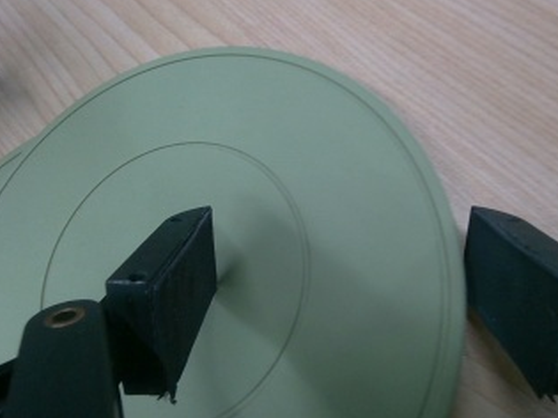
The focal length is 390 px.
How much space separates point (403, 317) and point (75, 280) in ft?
0.28

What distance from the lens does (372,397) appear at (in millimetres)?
92

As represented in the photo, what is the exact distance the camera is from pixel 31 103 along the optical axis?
18.0 centimetres

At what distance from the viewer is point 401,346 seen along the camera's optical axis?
0.09 metres

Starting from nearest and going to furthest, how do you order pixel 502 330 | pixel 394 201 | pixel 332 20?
pixel 502 330 < pixel 394 201 < pixel 332 20

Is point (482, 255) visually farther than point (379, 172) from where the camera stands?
No

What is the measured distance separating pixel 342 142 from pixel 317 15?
65mm

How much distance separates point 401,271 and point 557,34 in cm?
9.6

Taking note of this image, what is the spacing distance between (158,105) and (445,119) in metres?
0.09

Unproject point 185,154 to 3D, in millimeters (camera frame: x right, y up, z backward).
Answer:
(-27, 16, -115)

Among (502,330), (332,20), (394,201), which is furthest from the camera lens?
(332,20)

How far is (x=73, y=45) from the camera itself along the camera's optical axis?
18.5 cm

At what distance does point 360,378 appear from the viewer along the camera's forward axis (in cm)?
9.4

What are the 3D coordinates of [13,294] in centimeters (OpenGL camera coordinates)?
(-7.2, -2.4, -11.1)

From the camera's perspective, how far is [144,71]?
0.454 ft

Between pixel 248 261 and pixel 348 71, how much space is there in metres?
0.08

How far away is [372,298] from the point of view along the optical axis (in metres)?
0.10

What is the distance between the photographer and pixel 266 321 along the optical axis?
10.5 centimetres

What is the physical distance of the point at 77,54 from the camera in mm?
182

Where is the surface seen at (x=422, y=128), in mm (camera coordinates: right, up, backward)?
(47, 26, -121)

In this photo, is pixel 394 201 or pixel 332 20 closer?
pixel 394 201

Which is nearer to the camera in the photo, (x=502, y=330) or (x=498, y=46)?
(x=502, y=330)
